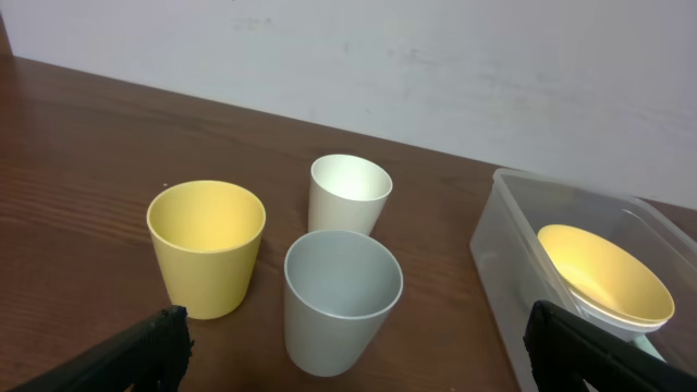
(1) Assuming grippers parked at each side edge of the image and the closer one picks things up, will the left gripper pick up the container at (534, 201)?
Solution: no
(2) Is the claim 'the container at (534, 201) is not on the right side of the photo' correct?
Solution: no
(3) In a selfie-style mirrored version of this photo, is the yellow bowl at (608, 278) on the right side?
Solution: no
